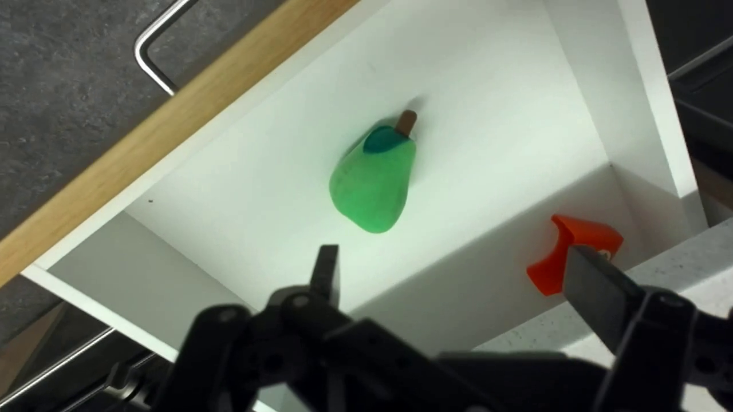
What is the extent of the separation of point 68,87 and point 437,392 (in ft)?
3.89

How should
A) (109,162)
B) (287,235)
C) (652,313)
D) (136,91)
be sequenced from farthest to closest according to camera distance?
(136,91), (287,235), (109,162), (652,313)

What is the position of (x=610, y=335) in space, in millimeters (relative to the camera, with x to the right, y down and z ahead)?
(76, 40, 131)

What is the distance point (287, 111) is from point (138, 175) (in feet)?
0.46

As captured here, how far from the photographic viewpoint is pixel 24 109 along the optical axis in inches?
38.82

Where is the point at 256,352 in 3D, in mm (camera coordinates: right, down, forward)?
(-30, 39, 111)

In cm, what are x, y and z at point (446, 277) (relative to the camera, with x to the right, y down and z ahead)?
(8.5, 7.6, 44.9)

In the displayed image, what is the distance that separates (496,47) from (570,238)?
0.676 ft

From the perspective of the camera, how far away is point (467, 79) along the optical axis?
1.097 ft

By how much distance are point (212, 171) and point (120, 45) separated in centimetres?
79.6

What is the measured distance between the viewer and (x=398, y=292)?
1.489ft

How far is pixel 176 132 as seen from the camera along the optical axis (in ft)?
0.67

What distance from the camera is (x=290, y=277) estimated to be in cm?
43.0

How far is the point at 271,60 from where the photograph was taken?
19.2cm

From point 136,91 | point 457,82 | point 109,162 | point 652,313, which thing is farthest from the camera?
point 136,91

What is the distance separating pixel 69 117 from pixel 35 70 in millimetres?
116

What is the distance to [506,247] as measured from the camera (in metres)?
0.43

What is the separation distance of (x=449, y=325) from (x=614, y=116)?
0.28 meters

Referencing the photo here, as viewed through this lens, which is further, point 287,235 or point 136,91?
point 136,91

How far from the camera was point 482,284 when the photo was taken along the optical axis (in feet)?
1.51

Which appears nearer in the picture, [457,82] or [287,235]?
[457,82]

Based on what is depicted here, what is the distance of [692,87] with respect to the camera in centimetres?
35.0

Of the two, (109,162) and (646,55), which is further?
(646,55)
